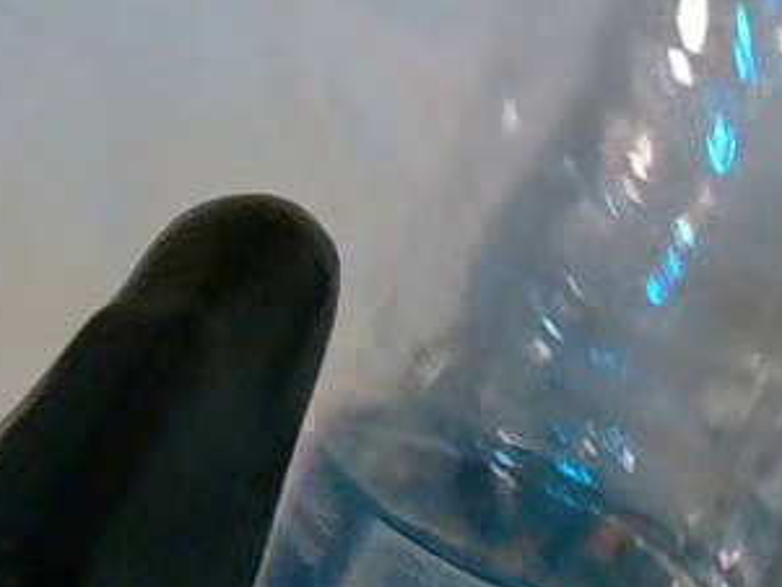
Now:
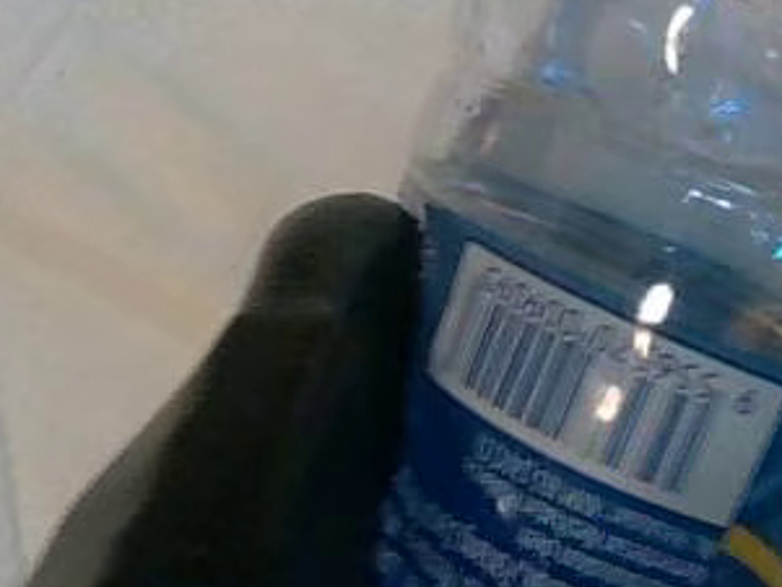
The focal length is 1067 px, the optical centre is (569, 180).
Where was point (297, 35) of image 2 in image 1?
hidden
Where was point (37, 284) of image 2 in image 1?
hidden
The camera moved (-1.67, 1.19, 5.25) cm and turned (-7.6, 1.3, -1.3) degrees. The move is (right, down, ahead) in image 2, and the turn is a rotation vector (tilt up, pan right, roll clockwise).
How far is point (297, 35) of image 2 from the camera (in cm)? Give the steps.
In image 1: hidden, so can't triangulate
Estimated depth ~ 13.2 cm
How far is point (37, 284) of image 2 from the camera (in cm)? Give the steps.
In image 1: hidden, so can't triangulate
Estimated depth ~ 13.5 cm
